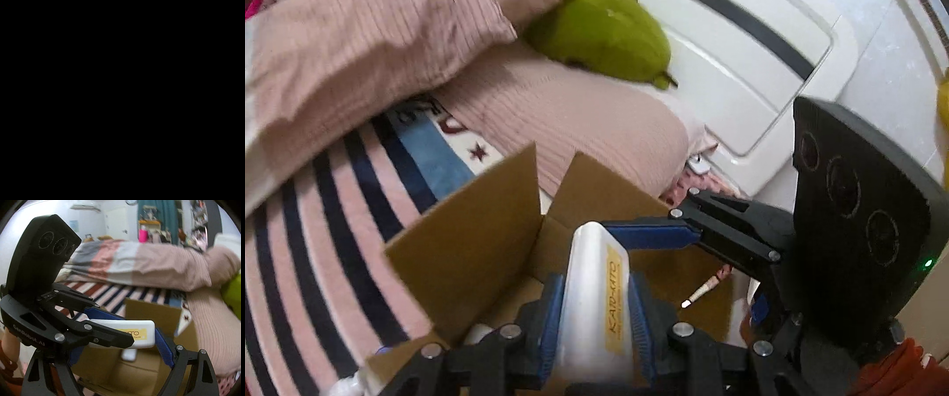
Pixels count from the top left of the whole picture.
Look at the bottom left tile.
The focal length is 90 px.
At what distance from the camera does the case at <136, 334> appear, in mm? 100 millimetres
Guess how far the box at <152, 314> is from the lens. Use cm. 18.9 centimetres
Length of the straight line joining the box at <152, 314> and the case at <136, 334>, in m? 0.102 metres
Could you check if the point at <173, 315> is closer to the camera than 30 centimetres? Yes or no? yes
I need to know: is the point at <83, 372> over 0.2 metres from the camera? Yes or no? no
